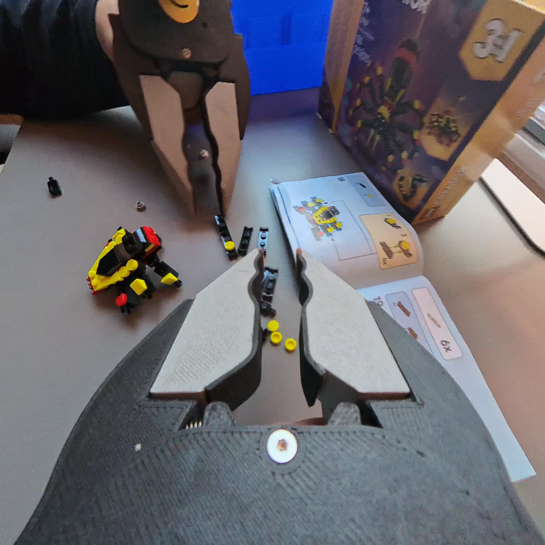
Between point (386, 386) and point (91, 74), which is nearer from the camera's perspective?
point (386, 386)

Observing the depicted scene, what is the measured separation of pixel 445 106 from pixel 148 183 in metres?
0.26

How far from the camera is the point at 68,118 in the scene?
1.028 ft

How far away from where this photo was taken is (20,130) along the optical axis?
12.00 inches

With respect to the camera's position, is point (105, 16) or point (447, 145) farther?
point (105, 16)

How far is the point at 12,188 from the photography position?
25.8 centimetres

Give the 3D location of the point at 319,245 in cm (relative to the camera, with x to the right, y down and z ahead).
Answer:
(3.8, -2.1, 19.5)

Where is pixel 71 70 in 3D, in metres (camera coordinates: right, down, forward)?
(-0.202, -0.204, 0.262)

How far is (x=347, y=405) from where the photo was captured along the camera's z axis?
0.194ft

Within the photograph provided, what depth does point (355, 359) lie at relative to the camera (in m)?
0.07

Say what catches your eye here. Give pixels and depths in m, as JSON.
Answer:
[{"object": "blue bin", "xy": [283, 36], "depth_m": 0.284}]

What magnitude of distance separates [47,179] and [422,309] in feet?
1.22

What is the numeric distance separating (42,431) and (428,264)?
11.65 inches

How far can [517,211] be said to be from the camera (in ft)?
0.75

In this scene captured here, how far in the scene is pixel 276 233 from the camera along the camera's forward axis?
226 millimetres

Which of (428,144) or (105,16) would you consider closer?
(428,144)

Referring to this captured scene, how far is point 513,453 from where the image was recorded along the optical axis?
141 millimetres

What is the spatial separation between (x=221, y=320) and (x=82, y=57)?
32.8 cm
